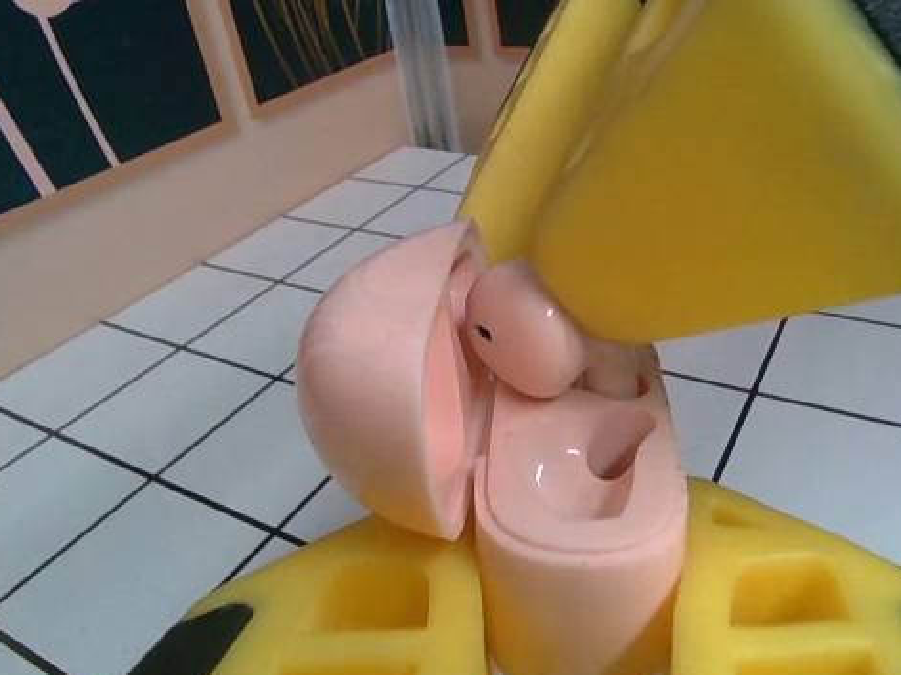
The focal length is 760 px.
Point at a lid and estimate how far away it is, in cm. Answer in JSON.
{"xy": [391, 387], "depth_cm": 6.3}
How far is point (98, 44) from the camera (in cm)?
57.4
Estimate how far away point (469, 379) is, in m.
0.081
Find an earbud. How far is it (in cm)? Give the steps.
Position in the image: (517, 329)
Edges: (473, 287), (604, 395)
Size in the image = sqrt((604 - 473)**2 + (395 - 287)**2) = 170 px
Real size ~ 1.9 cm
Depth = focal length * real size / size in the image = 760 * 1.9 / 170 = 8.5 cm
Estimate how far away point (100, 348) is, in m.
0.570
